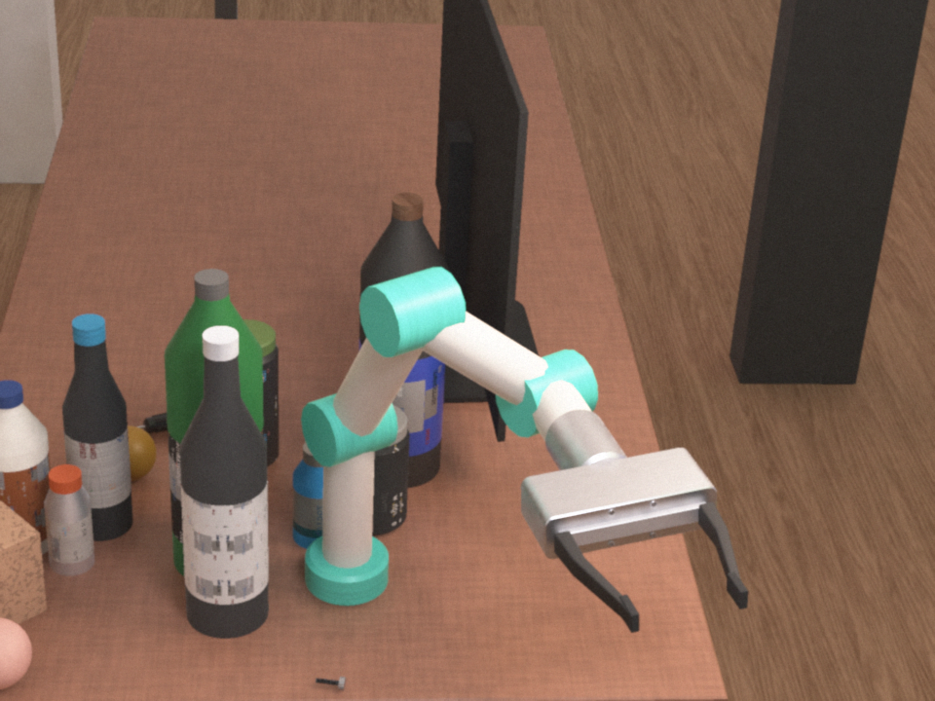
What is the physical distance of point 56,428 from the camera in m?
1.93

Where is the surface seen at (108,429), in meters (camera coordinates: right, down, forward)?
(-0.338, 0.075, 1.706)

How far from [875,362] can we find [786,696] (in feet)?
3.23

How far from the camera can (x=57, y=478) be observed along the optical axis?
1678mm

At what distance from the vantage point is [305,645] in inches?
65.01

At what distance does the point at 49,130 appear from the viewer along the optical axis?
12.442 feet

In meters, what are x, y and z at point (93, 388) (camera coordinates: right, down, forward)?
(-0.350, 0.036, 1.690)

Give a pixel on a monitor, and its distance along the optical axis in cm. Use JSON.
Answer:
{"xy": [481, 181], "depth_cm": 189.1}

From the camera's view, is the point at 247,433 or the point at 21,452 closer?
the point at 247,433

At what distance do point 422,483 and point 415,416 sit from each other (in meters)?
0.09

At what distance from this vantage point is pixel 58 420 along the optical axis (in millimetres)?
1944

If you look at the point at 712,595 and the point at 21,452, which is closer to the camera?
the point at 21,452

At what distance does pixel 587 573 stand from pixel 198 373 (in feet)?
1.48

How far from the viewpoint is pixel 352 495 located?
1.65 m

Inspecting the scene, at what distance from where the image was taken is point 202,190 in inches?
95.57

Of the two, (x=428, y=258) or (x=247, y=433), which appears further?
(x=428, y=258)

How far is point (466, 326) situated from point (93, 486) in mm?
456

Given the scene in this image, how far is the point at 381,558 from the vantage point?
1710 mm
